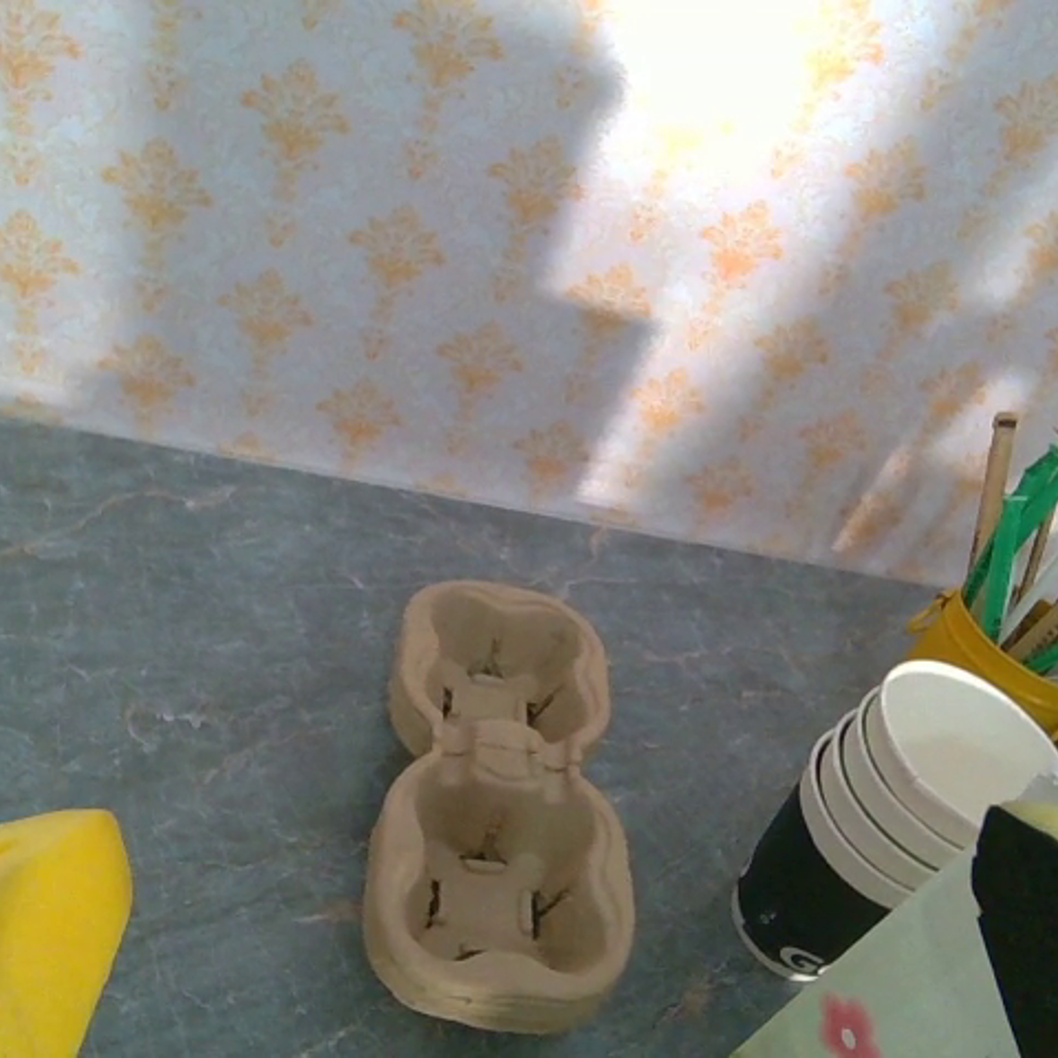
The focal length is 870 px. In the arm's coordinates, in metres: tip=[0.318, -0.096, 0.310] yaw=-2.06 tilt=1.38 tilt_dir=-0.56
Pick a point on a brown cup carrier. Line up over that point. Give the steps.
Brown cup carrier: pixel (497, 902)
Going straight down, the gripper lands: below the image
Gap right in the image ≈ 0.071 m
Gap up in the image ≈ 0.148 m
Image right, in the arm's axes = (cos(yaw), sin(yaw)) = (cos(-2.06), sin(-2.06)) = (-0.470, -0.883)
Image up, in the arm's axes = (-sin(yaw), cos(yaw)) = (0.883, -0.470)
Move = gap right × image right + gap up × image up = 0.071 × (-0.470, -0.883) + 0.148 × (0.883, -0.470) = (0.097, -0.132) m
Goal = tip + move = (0.318, -0.096) + (0.097, -0.132) = (0.415, -0.228) m
Distance to move = √(0.097² + (-0.132)²) = 0.164 m
Lined up already (within 0.02 m)? 0.164 ≥ 0.02, so no
